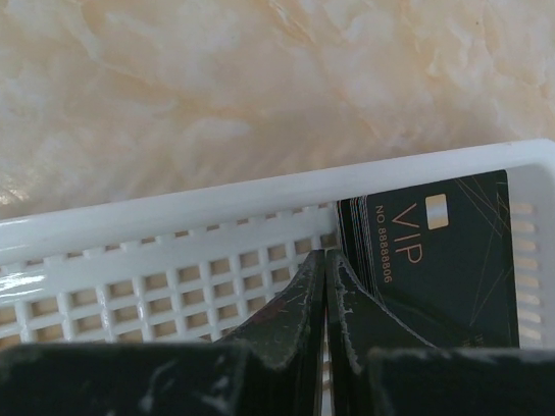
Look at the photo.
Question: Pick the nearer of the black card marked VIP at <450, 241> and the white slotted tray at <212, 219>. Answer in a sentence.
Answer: The white slotted tray is closer to the camera.

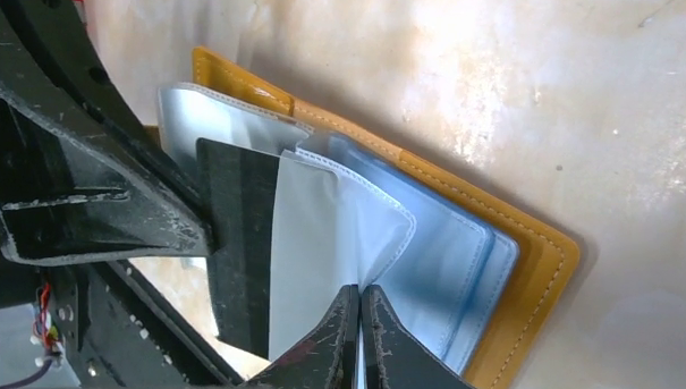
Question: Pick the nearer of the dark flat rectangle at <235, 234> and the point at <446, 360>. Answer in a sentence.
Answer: The point at <446, 360> is closer to the camera.

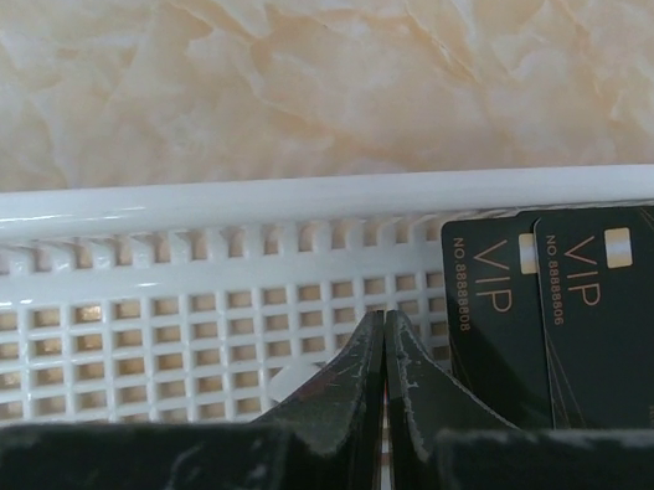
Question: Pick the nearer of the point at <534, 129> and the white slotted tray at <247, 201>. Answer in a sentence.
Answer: The white slotted tray at <247, 201> is closer to the camera.

